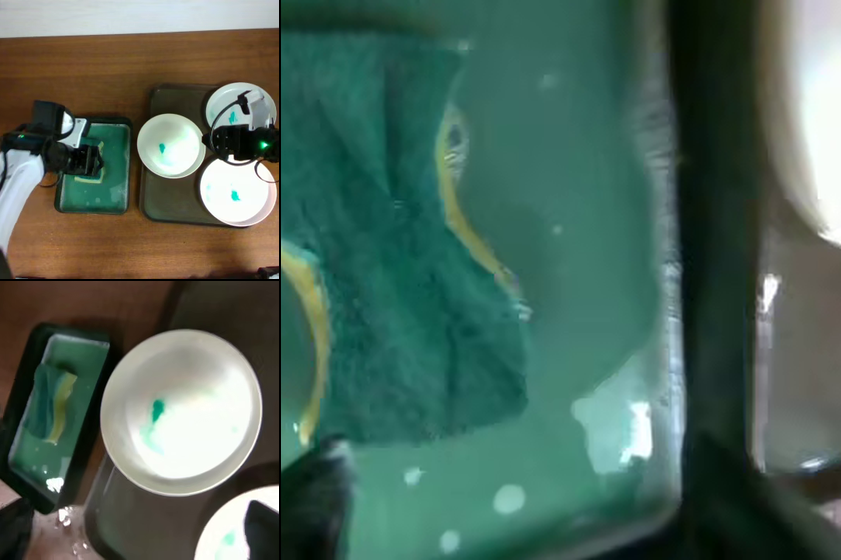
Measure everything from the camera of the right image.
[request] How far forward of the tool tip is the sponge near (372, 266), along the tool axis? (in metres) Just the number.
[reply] 0.061
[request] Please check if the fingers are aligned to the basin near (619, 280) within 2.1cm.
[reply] no
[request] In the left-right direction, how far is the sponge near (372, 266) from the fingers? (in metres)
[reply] left by 0.043
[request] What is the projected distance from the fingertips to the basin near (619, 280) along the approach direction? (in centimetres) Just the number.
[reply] 10.3
